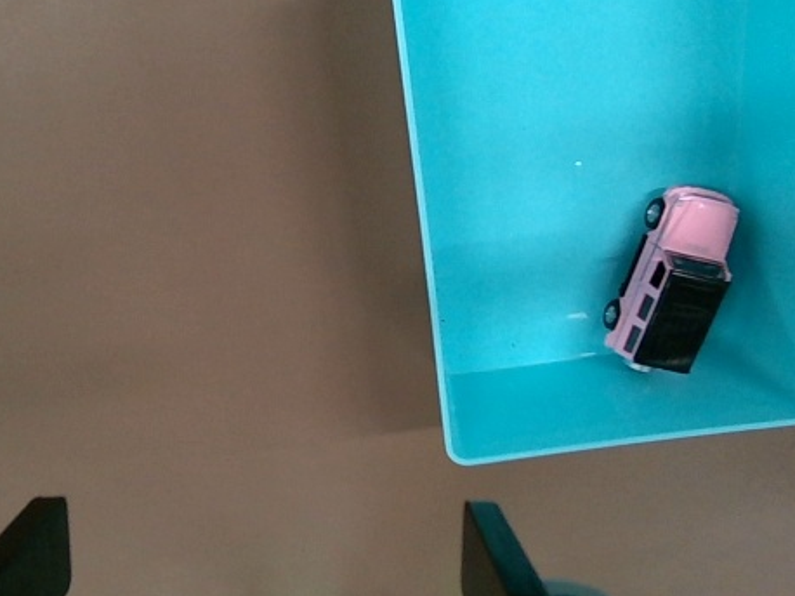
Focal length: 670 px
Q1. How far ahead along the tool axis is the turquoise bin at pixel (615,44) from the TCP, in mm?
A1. Roughly 271 mm ahead of the tips.

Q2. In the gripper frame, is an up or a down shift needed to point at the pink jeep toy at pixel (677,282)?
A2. For pointing at the pink jeep toy at pixel (677,282), the required vertical shift in the gripper frame is up.

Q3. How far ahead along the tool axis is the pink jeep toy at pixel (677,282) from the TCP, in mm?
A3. Roughly 246 mm ahead of the tips.

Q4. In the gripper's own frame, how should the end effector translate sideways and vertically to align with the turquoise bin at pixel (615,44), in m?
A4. Move the gripper 0.199 m right and 0.171 m up.

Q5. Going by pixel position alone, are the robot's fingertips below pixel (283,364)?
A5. Yes.

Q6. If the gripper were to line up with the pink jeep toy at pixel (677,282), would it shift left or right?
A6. Going by the photo, right.

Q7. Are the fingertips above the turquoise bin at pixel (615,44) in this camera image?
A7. No.

